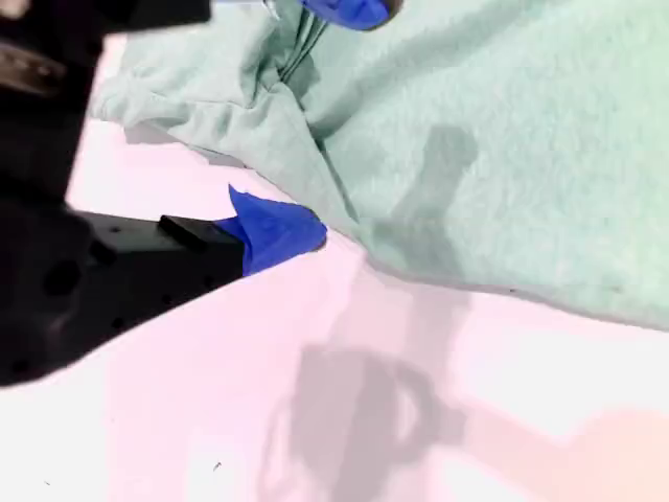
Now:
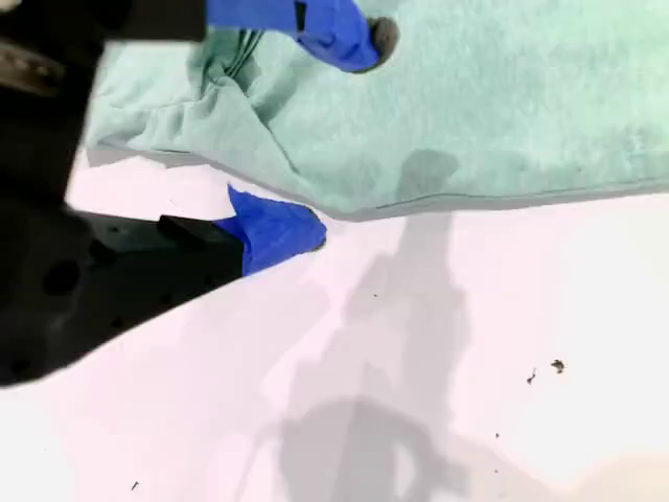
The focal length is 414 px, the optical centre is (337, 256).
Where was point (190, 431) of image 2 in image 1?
[277, 424]
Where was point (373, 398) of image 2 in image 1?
[519, 413]
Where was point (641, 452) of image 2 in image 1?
out of view
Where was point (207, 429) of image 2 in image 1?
[298, 424]
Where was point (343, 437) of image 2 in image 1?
[478, 454]
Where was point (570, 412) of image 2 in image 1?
out of view
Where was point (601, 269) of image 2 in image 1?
out of view
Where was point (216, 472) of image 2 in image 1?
[313, 472]
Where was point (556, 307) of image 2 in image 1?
out of view
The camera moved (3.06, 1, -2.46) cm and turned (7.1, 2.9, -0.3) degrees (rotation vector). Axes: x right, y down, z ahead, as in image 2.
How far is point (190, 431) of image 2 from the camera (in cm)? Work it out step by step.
In image 1: (277, 424)
Lens distortion: small
With the camera's turn undone = (277, 424) rotated by (-7.1, -2.9, 0.3) degrees = (250, 489)
Disparity in x = 250 - 190 = 60 px
Pixels from centre = 250 - 337 = -87 px
Depth = (focal length * move right - pixels from centre * move ahead) / disparity = (414 * 3.06 - (-87) * (-2.46)) / 60 = (1266.84 - 214.02) / 60 = 1052.82 / 60 = 17.5 cm
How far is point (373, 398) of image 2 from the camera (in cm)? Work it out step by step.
In image 1: (519, 413)
Lens distortion: small
With the camera's turn undone = (519, 413) rotated by (-7.1, -2.9, 0.3) degrees = (503, 472)
Disparity in x = 503 - 373 = 130 px
Pixels from centre = 503 - 337 = 166 px
Depth = (focal length * move right - pixels from centre * move ahead) / disparity = (414 * 3.06 - 166 * (-2.46)) / 130 = (1266.84 - (-408.36)) / 130 = 1675.2 / 130 = 12.9 cm
